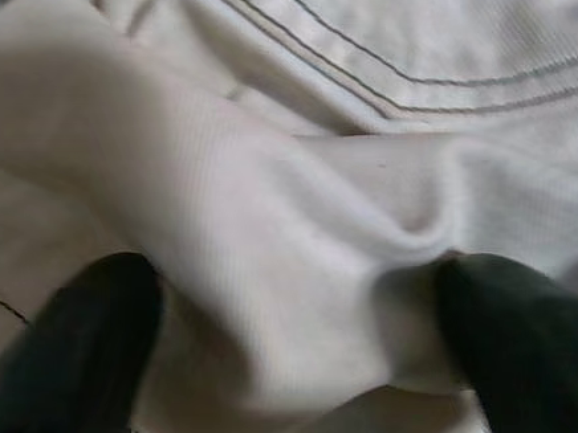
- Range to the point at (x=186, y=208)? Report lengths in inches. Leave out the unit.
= 3.0
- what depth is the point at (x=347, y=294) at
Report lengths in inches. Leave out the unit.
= 3.6
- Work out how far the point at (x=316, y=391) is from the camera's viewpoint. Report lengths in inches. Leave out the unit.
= 3.5
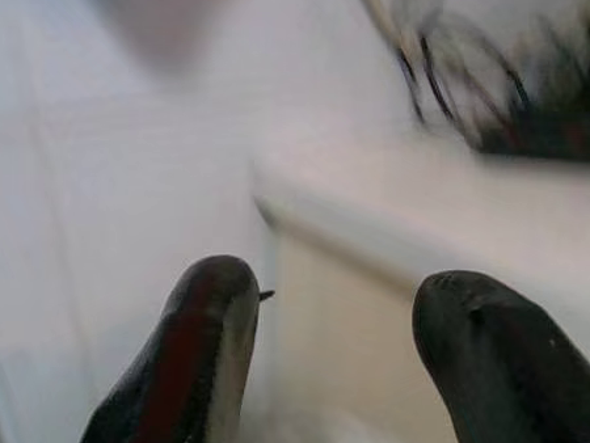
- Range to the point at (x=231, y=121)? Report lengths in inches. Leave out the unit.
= 14.7
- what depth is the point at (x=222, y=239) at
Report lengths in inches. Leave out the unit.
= 16.0
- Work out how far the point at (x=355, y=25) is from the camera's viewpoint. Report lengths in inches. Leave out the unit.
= 16.5
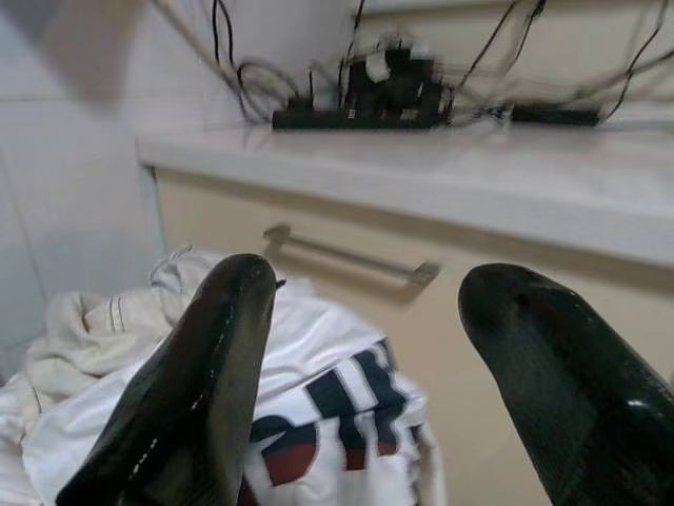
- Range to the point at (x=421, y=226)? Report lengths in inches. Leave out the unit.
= 14.5
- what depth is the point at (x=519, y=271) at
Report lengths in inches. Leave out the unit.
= 3.6
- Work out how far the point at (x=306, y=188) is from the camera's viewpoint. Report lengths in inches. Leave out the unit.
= 17.3
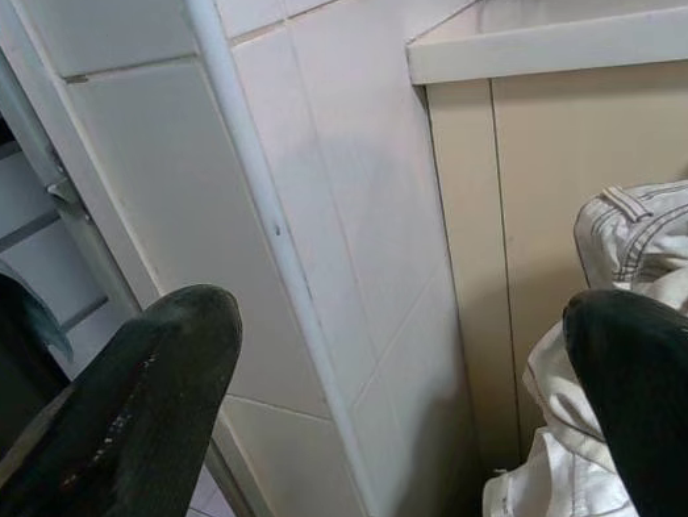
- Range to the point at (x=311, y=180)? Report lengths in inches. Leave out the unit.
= 13.1
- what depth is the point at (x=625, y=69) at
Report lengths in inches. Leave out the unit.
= 14.6
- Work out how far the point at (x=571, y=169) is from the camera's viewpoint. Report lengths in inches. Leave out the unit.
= 17.0
